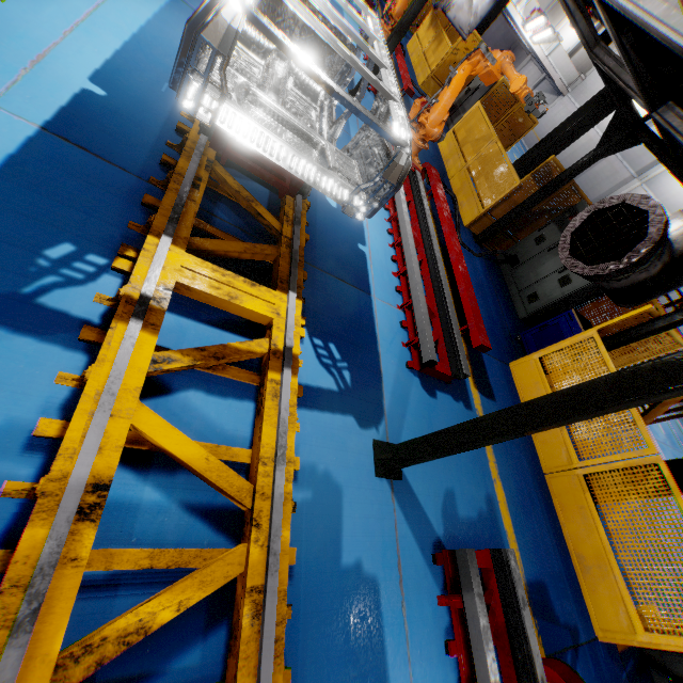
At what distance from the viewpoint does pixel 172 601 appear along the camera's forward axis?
6.16ft

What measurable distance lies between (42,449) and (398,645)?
2.94 m

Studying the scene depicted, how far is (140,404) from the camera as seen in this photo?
7.25 feet

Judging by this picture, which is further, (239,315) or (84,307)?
(239,315)

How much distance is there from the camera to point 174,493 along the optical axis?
7.40 feet

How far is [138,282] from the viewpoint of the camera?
98.9 inches

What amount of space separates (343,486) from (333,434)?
46cm

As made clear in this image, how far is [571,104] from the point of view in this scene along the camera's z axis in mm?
26672

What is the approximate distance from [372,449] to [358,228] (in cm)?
338

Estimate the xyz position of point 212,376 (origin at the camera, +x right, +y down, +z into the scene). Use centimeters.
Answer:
(-105, 28, 278)

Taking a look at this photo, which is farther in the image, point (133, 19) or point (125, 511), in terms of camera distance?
point (133, 19)

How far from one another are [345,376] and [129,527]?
2246mm

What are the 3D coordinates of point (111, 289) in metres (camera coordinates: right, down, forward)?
(-1.74, -0.39, 2.59)

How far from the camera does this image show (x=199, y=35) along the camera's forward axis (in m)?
2.08

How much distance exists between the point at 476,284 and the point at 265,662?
7.11 meters

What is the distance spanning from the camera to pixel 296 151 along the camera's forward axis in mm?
2924

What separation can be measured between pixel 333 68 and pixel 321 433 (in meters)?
5.53

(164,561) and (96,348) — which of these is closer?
(164,561)

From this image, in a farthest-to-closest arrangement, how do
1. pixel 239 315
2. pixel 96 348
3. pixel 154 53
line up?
1. pixel 154 53
2. pixel 239 315
3. pixel 96 348

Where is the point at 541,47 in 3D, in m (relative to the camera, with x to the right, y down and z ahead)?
(14.50, -21.31, 24.75)

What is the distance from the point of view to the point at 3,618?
147 centimetres

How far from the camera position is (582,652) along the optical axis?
4109mm

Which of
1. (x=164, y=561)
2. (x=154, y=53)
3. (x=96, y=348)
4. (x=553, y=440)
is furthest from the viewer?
(x=553, y=440)
